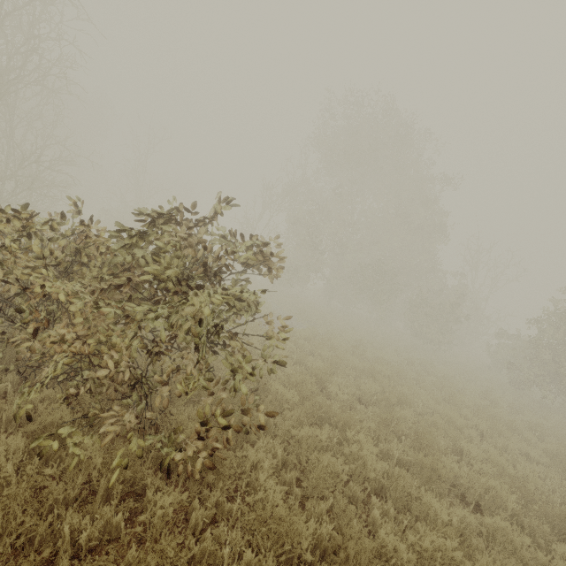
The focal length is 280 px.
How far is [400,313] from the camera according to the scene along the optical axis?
28.0 metres

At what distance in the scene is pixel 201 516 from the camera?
10.8 ft

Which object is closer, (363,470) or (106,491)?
(106,491)

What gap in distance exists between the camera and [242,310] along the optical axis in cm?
493

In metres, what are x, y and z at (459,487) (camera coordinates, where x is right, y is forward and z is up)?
(3.61, 5.79, -4.19)

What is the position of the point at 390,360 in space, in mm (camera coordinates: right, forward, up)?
(5283, 13914, -3805)

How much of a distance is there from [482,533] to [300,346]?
739cm

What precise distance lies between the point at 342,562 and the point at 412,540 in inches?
42.9

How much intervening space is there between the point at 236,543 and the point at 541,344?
17.8 m

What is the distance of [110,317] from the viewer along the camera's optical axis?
3.20m

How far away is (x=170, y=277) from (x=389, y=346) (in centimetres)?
1612

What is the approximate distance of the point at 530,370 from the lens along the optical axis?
15.2 metres

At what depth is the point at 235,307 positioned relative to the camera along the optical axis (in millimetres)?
4492

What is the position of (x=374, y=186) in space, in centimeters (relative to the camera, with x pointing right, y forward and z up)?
(850, 2627, 899)

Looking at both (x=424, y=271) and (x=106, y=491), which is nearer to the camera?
(x=106, y=491)

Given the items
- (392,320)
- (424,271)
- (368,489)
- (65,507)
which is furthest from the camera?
(392,320)

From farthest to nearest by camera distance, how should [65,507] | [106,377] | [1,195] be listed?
1. [1,195]
2. [106,377]
3. [65,507]

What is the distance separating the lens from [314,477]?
421cm

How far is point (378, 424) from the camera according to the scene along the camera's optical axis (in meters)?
6.50

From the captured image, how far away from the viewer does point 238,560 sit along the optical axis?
3117 mm

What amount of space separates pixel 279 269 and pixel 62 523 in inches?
153

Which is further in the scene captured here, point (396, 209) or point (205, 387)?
point (396, 209)

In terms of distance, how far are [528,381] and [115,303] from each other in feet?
63.4
